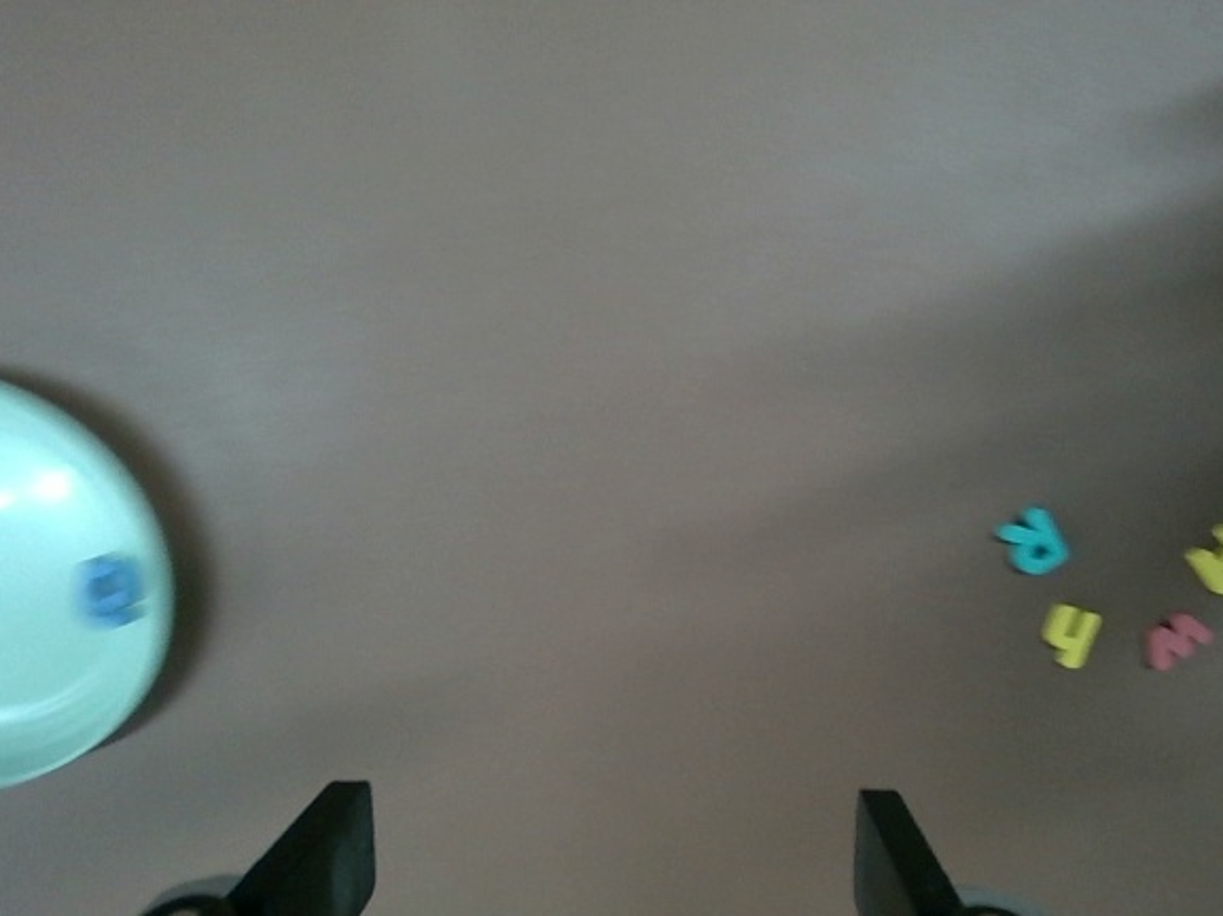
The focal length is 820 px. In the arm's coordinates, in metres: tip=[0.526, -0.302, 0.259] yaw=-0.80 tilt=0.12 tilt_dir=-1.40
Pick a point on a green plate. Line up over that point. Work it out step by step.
Green plate: at (75, 550)
Spot straight below the gripper: (596, 559)
Error right in the image: about -0.251 m
Error up in the image: about 0.015 m
Image right, in the arm's axes = (cos(yaw), sin(yaw)) = (cos(-0.80), sin(-0.80)) = (0.697, -0.717)
Image up, in the arm's axes = (-sin(yaw), cos(yaw)) = (0.717, 0.697)
Move = error right * image right + error up * image up = -0.251 * (0.697, -0.717) + 0.015 * (0.717, 0.697) = (-0.164, 0.190) m
Target = tip + move = (0.526, -0.302) + (-0.164, 0.190) = (0.362, -0.112) m
Distance to move = sqrt((-0.164)^2 + 0.190^2) = 0.251 m
Lined up before moving (within 0.02 m)? 0.251 >= 0.02, so no
